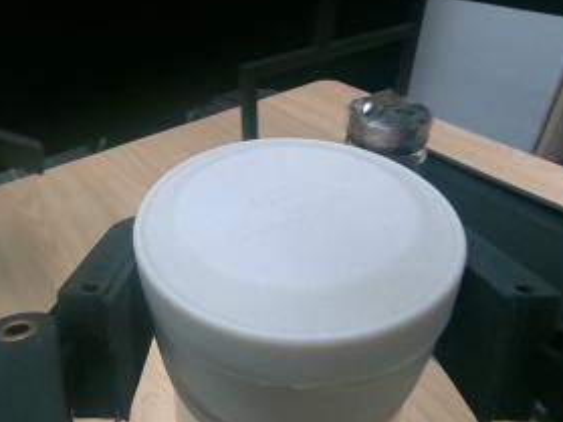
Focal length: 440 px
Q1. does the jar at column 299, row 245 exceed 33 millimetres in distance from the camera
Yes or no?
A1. Yes

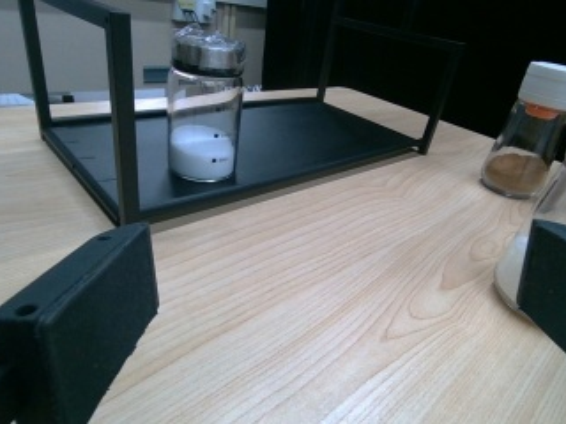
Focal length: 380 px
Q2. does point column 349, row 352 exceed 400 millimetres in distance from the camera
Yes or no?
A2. No

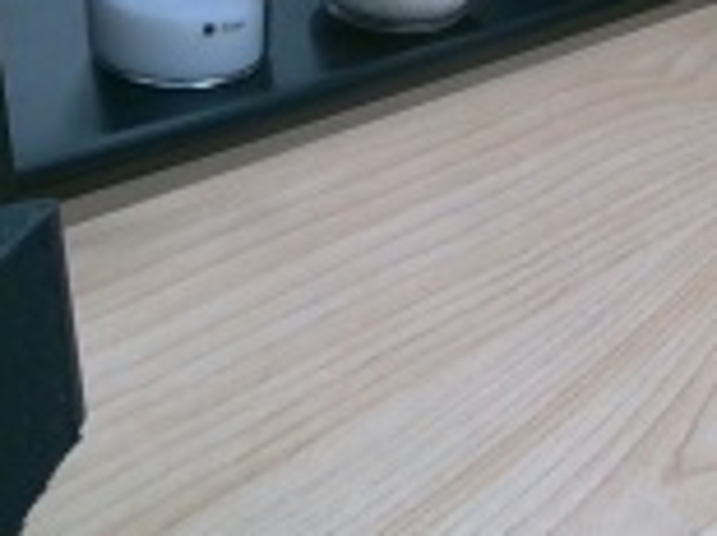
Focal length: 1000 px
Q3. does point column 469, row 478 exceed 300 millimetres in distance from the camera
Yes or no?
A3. No

